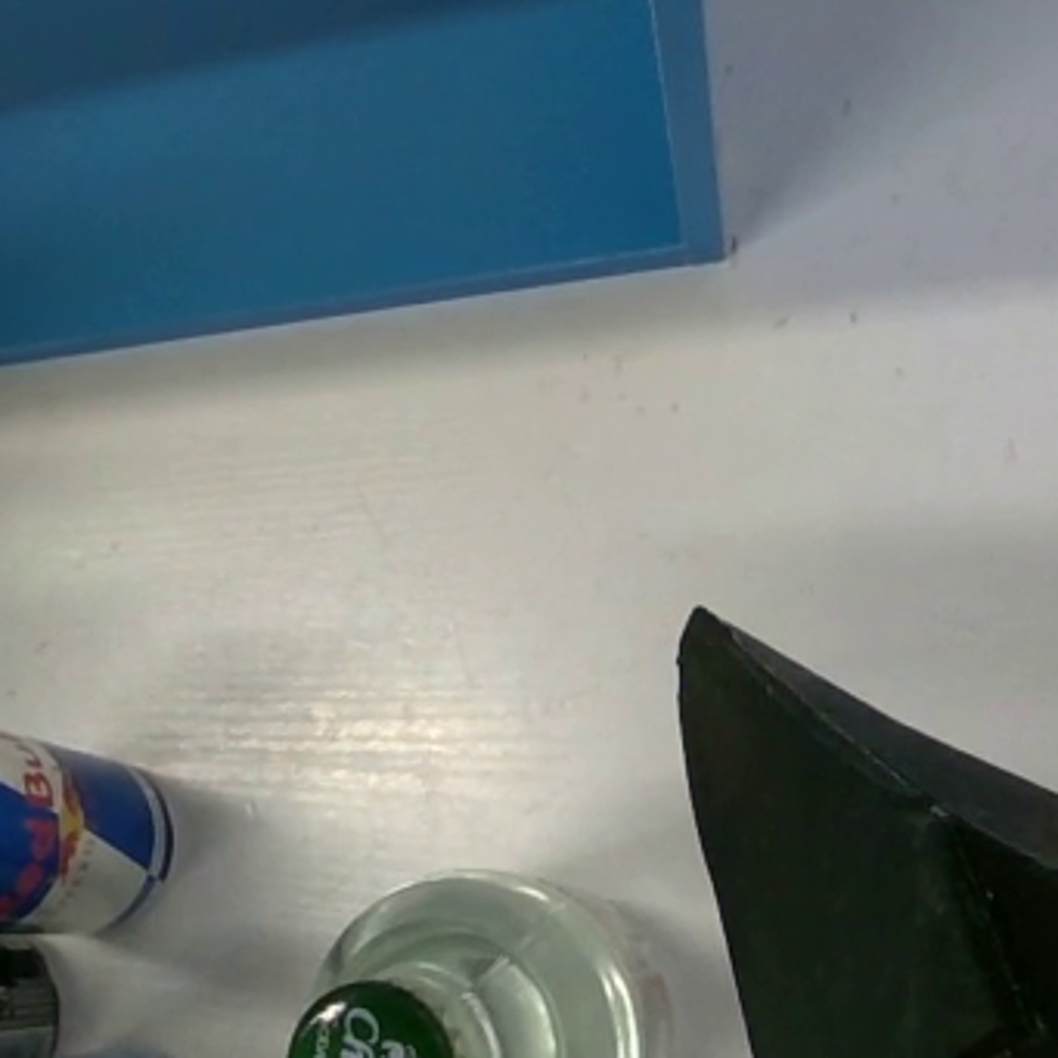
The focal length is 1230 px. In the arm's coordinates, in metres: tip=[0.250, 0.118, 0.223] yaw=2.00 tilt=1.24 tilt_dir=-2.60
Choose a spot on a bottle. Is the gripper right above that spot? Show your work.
Bottle: pixel (482, 1044)
Where the gripper would land: (607, 814)
Gap right in the picture ≈ 0.001 m
Gap up in the picture ≈ -0.049 m
Picture right, in the arm's axes = (cos(yaw), sin(yaw)) = (cos(2.00), sin(2.00)) = (-0.416, 0.909)
Picture up, in the arm's axes = (-sin(yaw), cos(yaw)) = (-0.909, -0.416)
Move = gap right × picture right + gap up × picture up = 0.001 × (-0.416, 0.909) + (-0.049) × (-0.909, -0.416) = (0.044, 0.021) m
Target = tip + move = (0.250, 0.118) + (0.044, 0.021) = (0.294, 0.139) m
Distance to move = √(0.044² + 0.021²) = 0.049 m
Lined up (within 0.02 m)? 0.049 ≥ 0.02, so no
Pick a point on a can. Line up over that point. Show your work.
Can: pixel (63, 842)
Where the gripper would land: (607, 814)
Gap right in the picture ≈ -0.132 m
Gap up in the picture ≈ -0.009 m
Picture right, in the arm's axes = (cos(yaw), sin(yaw)) = (cos(2.00), sin(2.00)) = (-0.416, 0.909)
Picture up, in the arm's axes = (-sin(yaw), cos(yaw)) = (-0.909, -0.416)
Move = gap right × picture right + gap up × picture up = -0.132 × (-0.416, 0.909) + (-0.009) × (-0.909, -0.416) = (0.063, -0.116) m
Target = tip + move = (0.250, 0.118) + (0.063, -0.116) = (0.313, 0.002) m
Distance to move = √(0.063² + (-0.116)²) = 0.132 m
Lined up already (within 0.02 m)? 0.132 ≥ 0.02, so no
